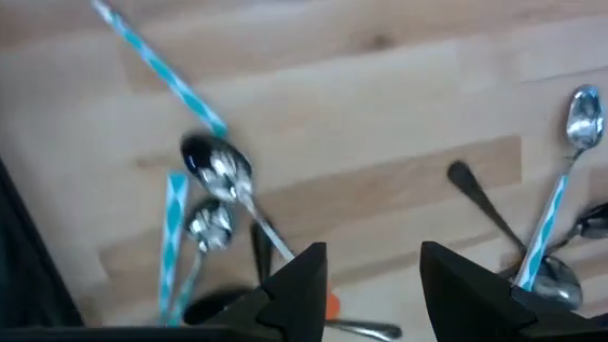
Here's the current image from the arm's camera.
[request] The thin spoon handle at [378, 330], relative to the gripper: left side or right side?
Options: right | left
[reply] right
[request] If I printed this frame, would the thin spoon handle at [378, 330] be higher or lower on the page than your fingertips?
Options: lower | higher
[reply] lower
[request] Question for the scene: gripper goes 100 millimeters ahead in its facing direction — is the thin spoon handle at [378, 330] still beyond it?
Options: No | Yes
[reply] Yes
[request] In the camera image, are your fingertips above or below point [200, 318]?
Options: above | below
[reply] above
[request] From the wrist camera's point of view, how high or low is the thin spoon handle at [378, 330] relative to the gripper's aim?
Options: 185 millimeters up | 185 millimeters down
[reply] 185 millimeters down
